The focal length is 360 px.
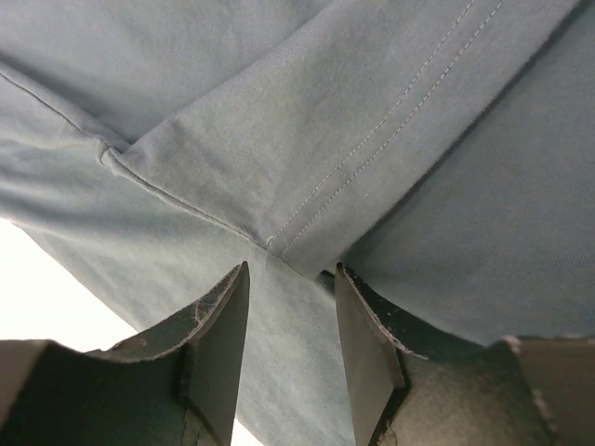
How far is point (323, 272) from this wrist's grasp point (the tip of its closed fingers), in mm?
19

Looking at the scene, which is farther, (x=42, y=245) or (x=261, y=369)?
(x=42, y=245)

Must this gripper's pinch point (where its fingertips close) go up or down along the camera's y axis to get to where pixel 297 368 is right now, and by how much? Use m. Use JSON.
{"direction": "down", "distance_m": 0.054}

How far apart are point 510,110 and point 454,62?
0.024 m

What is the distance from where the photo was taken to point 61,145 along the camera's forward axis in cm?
21.6

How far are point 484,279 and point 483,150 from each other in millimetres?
47

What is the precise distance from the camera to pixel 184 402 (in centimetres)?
6.3

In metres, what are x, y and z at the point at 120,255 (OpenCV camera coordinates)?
(-0.109, 0.019, 0.224)

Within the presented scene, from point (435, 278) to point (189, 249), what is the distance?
125mm

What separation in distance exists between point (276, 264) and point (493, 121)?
0.349 feet

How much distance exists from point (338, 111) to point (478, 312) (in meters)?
0.094

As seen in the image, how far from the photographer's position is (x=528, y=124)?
0.374ft

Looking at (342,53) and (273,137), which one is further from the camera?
(273,137)

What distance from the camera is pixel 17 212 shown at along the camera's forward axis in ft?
0.850

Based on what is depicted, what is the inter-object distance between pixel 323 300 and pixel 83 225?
6.55 inches

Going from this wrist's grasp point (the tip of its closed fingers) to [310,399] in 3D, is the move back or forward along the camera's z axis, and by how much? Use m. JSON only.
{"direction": "forward", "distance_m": 0.039}

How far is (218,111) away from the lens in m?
0.163

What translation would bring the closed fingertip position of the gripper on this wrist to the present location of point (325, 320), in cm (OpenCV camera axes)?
(1.6, 2.4, 2.1)

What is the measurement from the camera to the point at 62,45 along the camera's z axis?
196mm

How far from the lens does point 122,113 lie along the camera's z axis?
191 millimetres

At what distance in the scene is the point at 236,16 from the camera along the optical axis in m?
0.147

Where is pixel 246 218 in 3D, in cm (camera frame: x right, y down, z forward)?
(-2.3, -0.2, 17.1)

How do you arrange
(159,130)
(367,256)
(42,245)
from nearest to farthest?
(367,256), (159,130), (42,245)

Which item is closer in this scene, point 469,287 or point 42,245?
point 469,287

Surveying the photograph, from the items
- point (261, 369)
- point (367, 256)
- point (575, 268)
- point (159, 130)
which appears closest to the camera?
point (575, 268)

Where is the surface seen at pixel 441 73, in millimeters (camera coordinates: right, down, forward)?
(49, -50, 121)

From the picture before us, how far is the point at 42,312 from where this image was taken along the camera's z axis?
0.961 feet
